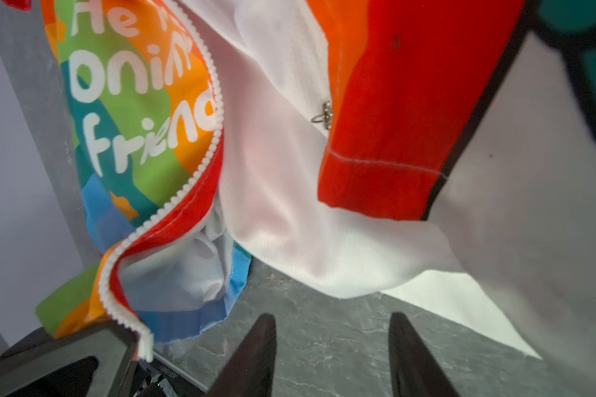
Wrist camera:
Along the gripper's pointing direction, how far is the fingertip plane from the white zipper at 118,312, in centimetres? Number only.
2.9
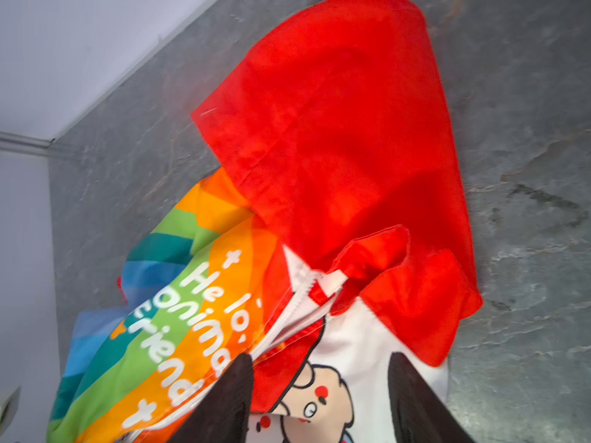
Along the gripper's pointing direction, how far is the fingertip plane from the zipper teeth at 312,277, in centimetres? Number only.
9.4
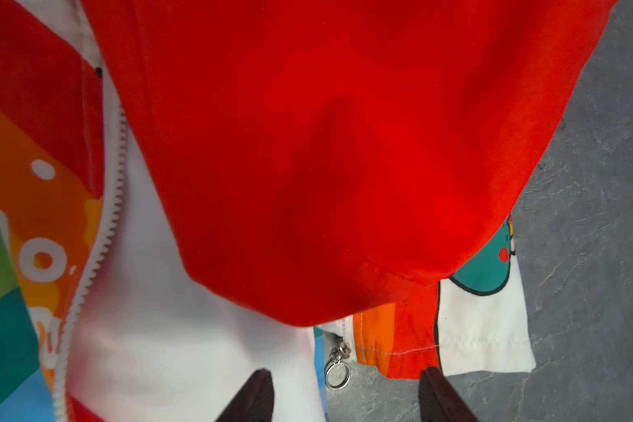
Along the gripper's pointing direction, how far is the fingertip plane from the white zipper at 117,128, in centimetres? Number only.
6.7
